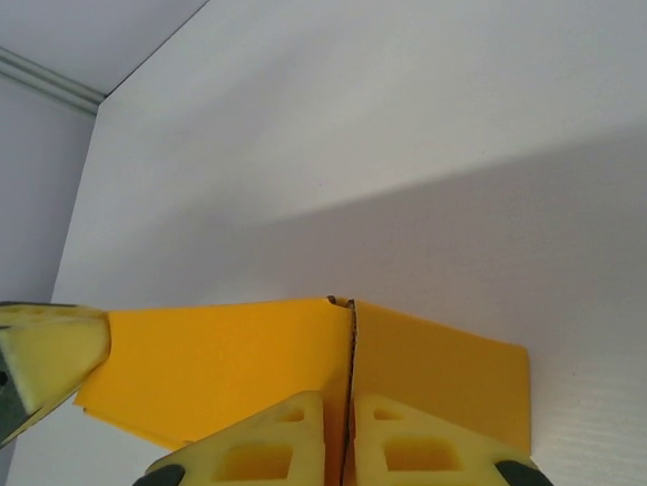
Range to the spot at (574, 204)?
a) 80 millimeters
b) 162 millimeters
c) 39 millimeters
b
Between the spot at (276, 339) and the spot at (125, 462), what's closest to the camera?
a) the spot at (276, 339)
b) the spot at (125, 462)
a
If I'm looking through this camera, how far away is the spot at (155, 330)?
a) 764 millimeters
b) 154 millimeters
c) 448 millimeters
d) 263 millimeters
b
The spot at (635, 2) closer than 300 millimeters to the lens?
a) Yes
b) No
a
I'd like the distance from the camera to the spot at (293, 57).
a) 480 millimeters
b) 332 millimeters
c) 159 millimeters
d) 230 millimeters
b
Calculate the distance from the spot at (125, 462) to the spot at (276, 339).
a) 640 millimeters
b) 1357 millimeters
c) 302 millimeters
c
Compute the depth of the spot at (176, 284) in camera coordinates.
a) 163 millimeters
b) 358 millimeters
b
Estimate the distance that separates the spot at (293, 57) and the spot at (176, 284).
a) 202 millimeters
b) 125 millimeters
a
